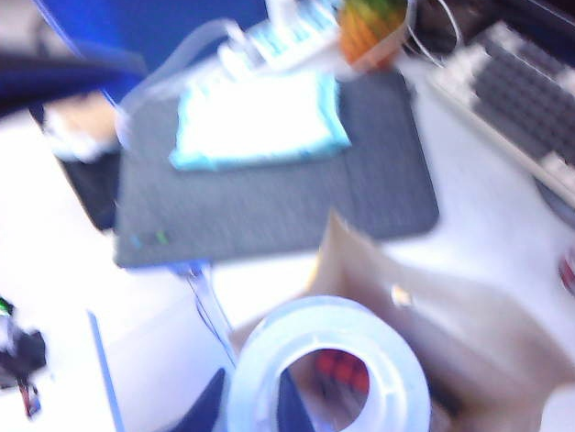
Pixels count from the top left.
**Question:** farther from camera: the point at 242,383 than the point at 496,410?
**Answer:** No

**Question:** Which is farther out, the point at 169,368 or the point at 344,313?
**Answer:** point at 169,368

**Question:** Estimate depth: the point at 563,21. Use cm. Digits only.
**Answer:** 41.5

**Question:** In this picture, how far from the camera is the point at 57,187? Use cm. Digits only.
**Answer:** 161.0

